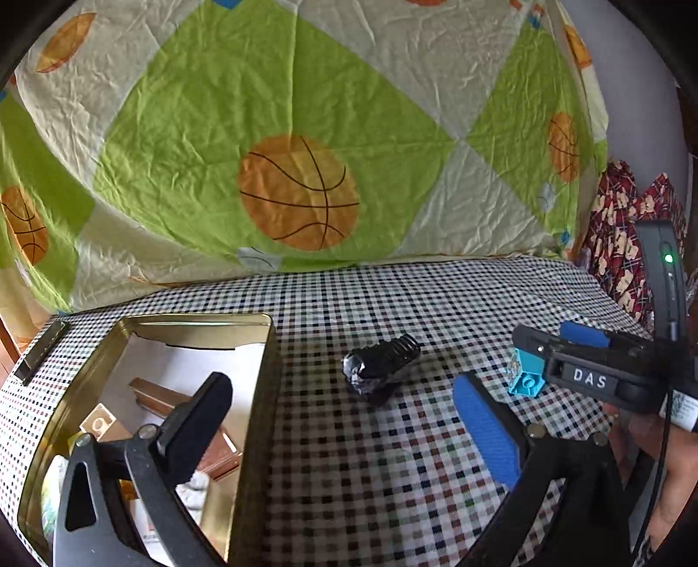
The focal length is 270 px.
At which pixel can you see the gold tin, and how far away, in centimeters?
(258, 393), 16.4 centimeters

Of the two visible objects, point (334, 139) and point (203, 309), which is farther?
point (203, 309)

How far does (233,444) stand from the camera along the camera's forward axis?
0.154 m

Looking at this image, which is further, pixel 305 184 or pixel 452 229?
pixel 452 229

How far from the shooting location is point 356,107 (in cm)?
27.1

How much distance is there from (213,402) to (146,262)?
36.0cm

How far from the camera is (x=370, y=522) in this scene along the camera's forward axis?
12.5 centimetres

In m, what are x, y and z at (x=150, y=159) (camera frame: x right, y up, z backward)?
(-0.239, 0.174, -0.237)

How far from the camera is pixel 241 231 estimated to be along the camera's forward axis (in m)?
0.327

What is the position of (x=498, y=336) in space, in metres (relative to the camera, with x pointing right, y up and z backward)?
(0.186, -0.045, -0.274)

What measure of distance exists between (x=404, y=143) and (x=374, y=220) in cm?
11.9

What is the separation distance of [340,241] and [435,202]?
0.511 feet

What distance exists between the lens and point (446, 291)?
35.9 centimetres

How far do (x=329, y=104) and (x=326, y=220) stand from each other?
155mm

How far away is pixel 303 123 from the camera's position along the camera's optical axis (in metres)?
0.269

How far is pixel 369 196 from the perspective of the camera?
338mm

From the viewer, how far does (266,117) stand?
0.835 ft

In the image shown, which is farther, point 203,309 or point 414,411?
point 203,309
